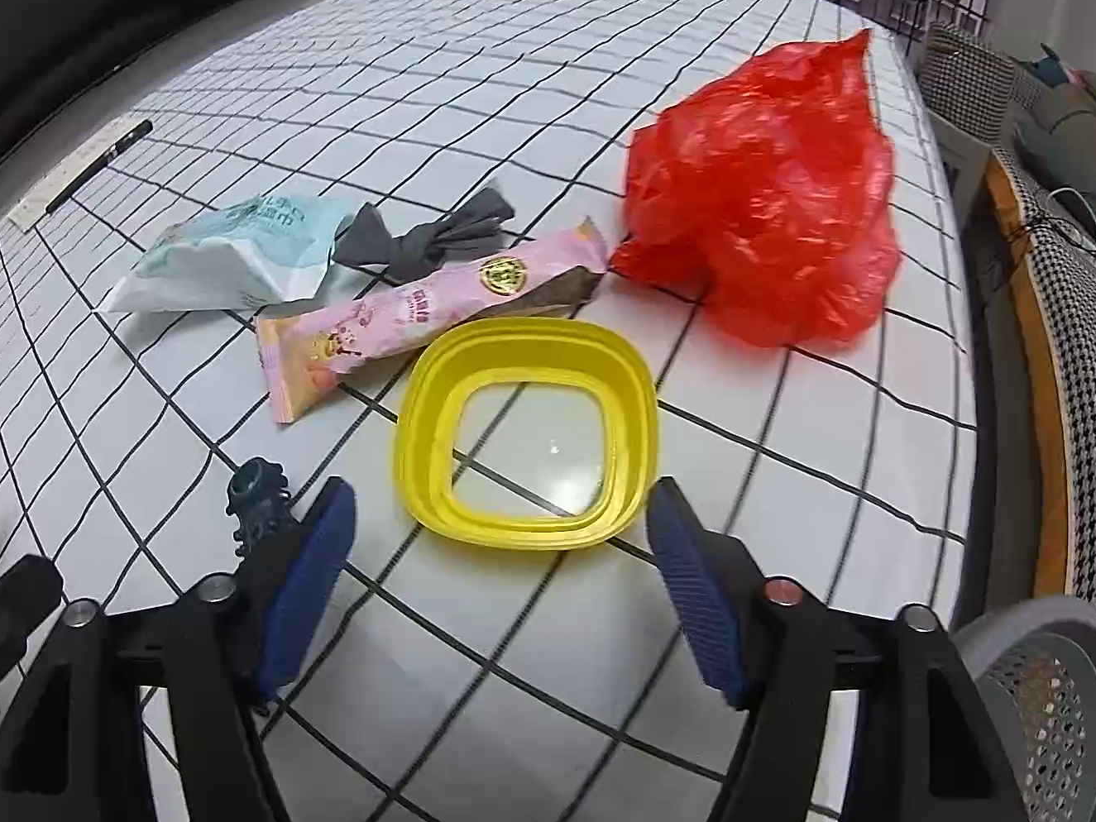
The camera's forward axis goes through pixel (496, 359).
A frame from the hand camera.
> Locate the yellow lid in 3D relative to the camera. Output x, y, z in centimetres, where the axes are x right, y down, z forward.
(-0.7, -0.5, 16.4)
